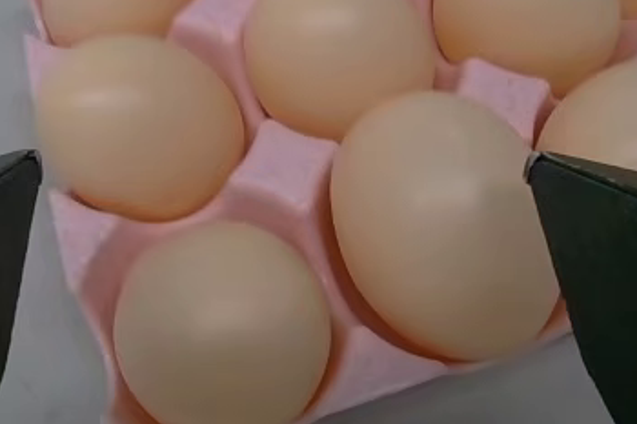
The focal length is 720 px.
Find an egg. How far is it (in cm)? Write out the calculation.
Position in the image: (437, 222)
Edges: (412, 96), (468, 361)
Span in the image = sqrt((468 - 412)^2 + (361 - 96)^2) = 271 px
Real span ≈ 5.0 cm
Depth = focal length * real span / span in the image = 720 * 5.0 / 271 = 13.3 cm
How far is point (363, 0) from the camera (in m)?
0.157
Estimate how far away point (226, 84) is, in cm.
16.1
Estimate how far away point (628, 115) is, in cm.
13.2
